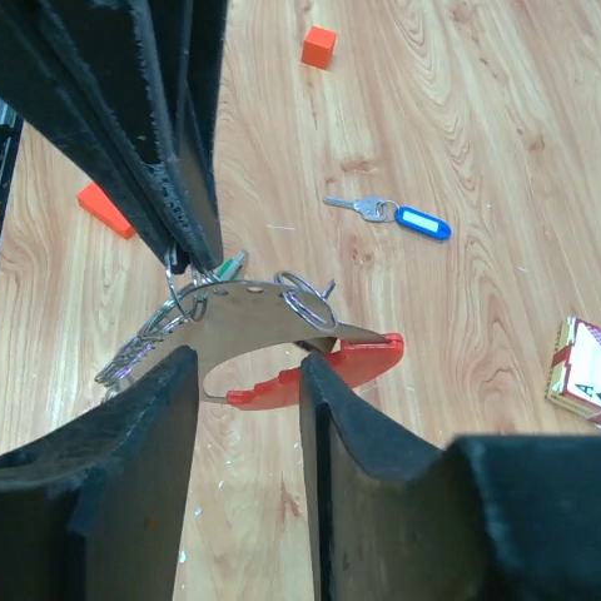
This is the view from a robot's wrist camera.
- In this gripper-camera shot, is the blue key positioned within 0.2 meters of the fingertips, measured point to point? True or false?
- false
- Should the robot shift its gripper right or left to make more space between the gripper and the orange block at pixel x=88, y=203?
- right
